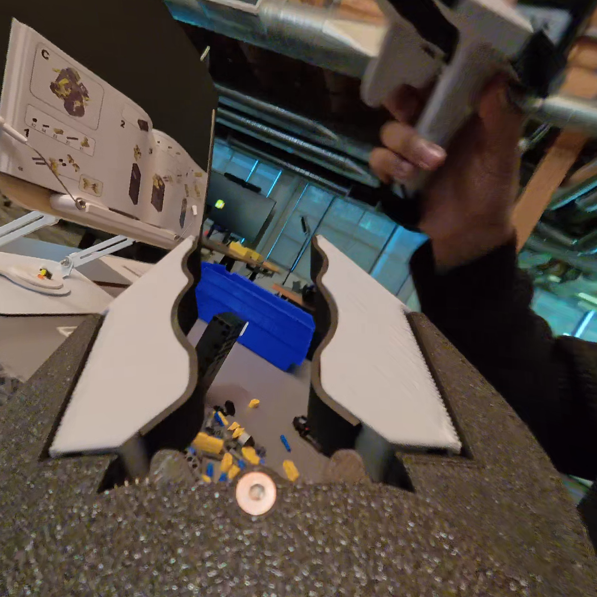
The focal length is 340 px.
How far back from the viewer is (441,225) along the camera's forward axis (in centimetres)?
29.3

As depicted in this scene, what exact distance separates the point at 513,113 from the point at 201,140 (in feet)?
1.566

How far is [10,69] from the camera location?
23.7 cm

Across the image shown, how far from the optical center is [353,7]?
3061 mm

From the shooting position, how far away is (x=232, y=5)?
2.659 meters

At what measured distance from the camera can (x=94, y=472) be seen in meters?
0.057

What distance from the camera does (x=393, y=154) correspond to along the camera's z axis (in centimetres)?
25.1

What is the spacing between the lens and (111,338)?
0.264ft

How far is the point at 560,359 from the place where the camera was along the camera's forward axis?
0.364m

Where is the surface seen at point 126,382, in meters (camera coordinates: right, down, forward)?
(-0.037, 0.018, 0.071)

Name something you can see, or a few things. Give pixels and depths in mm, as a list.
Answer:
- blue bin [257, 311]: 679 mm
- black perforated beam [219, 347]: 357 mm

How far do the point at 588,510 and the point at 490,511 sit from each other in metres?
0.334

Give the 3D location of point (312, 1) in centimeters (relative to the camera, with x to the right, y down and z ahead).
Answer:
(11.3, -278.4, 304.1)

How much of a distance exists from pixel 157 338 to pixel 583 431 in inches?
16.03

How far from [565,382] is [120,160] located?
0.499 meters
